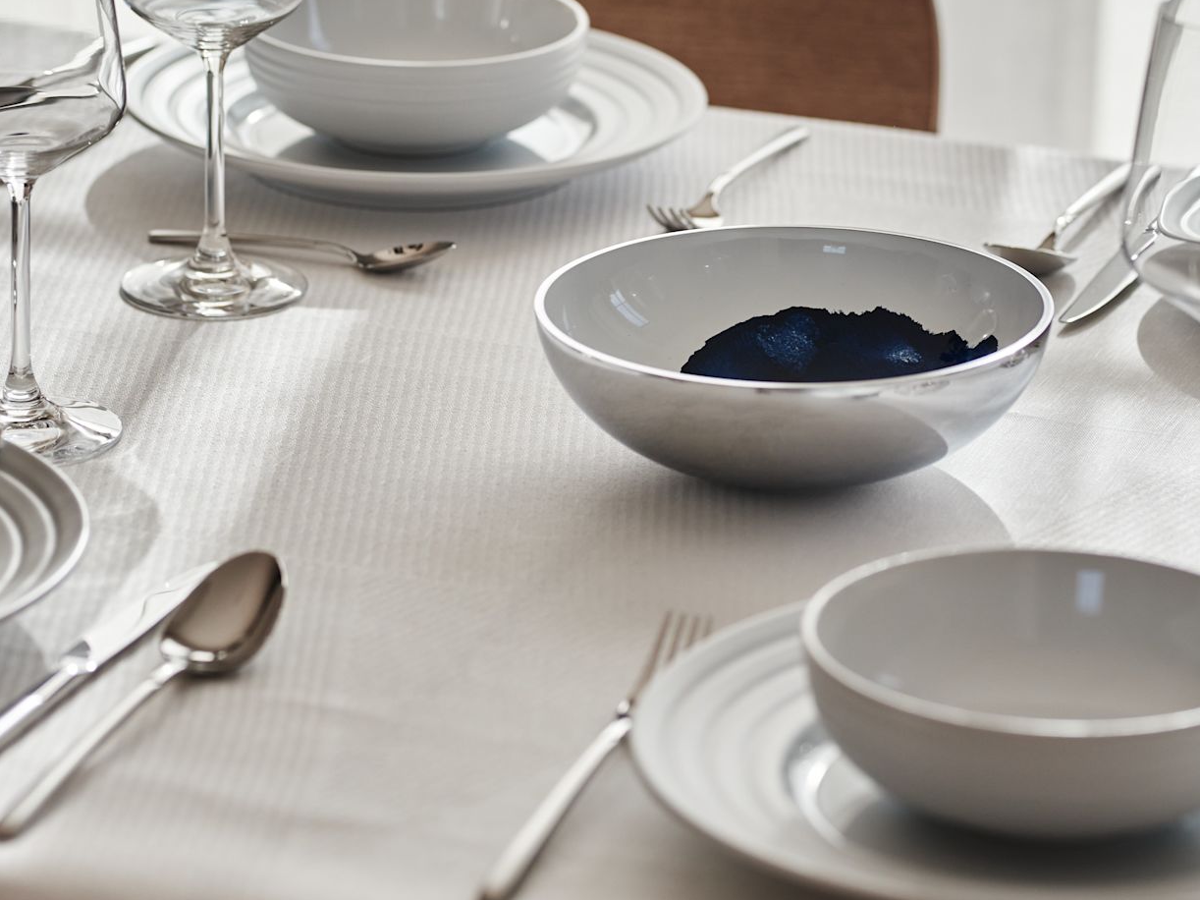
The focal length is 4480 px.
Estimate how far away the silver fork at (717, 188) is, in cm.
200.1
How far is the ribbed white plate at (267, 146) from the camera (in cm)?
207.8
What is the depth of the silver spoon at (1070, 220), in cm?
198.2
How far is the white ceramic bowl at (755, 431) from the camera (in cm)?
179.2
